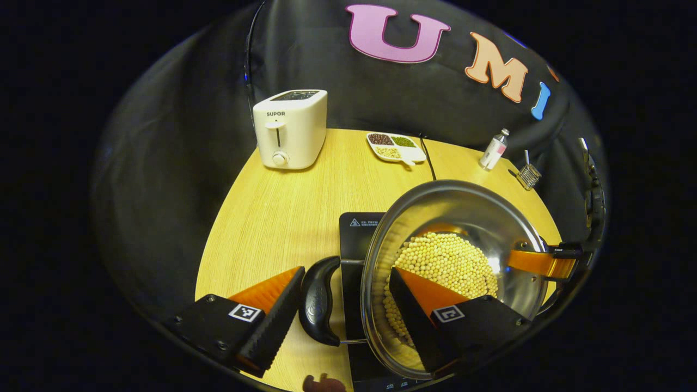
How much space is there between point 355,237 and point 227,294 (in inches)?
8.73

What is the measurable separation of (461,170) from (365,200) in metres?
0.353

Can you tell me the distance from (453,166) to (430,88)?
0.304 meters

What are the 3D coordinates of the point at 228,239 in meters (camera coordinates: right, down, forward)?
(-0.207, 0.077, 0.240)

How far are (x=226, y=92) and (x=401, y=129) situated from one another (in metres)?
0.606

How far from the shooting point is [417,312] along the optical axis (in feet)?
0.263

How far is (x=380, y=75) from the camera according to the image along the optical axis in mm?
400

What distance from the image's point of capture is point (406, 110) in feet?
1.623

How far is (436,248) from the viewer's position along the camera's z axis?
0.196 metres

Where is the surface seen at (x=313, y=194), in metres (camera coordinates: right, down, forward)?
(-0.070, -0.012, 0.330)

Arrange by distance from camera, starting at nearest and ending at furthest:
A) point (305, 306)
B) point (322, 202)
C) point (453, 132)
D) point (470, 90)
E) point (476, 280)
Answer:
point (305, 306) → point (476, 280) → point (322, 202) → point (470, 90) → point (453, 132)

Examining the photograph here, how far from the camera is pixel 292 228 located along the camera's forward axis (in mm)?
272

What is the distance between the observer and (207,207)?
0.418 m

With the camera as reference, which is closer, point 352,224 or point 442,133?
point 352,224

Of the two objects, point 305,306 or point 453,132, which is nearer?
point 305,306

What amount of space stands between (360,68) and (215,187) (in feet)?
2.048

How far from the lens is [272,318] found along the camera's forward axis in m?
0.069

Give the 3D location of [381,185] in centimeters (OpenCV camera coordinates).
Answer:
(6.9, -3.3, 36.3)

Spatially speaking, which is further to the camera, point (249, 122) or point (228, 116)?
point (249, 122)

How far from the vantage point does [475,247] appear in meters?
0.201

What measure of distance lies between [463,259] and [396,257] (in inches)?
3.95

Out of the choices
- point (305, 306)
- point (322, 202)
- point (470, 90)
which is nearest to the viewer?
point (305, 306)

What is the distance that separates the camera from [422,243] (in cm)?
20.0
